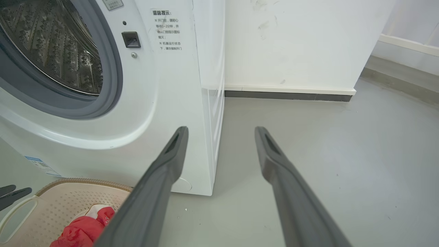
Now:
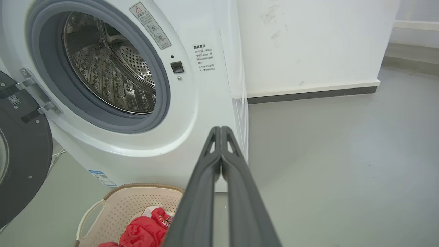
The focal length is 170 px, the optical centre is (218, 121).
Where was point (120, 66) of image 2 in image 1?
[77, 32]
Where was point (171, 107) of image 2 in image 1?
[124, 91]
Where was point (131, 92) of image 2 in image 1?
[88, 66]
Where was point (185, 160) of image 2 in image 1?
[141, 157]
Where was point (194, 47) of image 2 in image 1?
[154, 13]
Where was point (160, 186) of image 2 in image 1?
[109, 185]
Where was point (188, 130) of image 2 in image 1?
[145, 122]
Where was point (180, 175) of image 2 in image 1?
[135, 173]
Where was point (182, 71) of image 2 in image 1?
[138, 46]
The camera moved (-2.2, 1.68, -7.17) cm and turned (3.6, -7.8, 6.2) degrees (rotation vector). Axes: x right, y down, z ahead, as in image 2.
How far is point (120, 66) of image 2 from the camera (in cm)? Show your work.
In image 1: (77, 32)
Lens distortion: too large to triangulate
Depth ≈ 74.5 cm
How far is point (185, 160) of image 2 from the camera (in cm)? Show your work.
In image 1: (141, 157)
Lens distortion: small
With the camera's turn undone = (141, 157) rotated by (-3.6, 7.8, -6.2) degrees = (171, 173)
Disparity in x = 171 - 185 = -14 px
Pixels from centre = 171 - 218 = -47 px
Depth = (focal length × move right - pixels from centre × move ahead) / disparity = (170 × (-2.2) - (-47) × (-7.17)) / (-14) = (-374 - 336.99) / (-14) = -710.99 / (-14) = 50.8 cm
